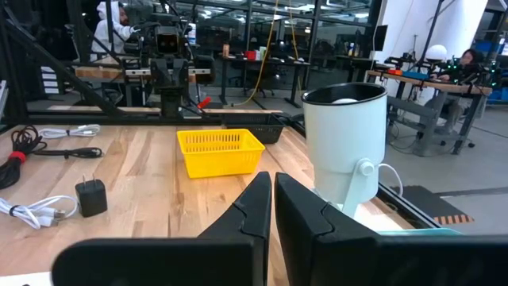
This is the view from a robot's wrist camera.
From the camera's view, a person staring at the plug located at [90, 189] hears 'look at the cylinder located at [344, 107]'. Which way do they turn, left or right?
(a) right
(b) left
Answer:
a
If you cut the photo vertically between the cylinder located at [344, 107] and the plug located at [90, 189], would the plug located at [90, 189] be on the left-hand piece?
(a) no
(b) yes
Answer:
b
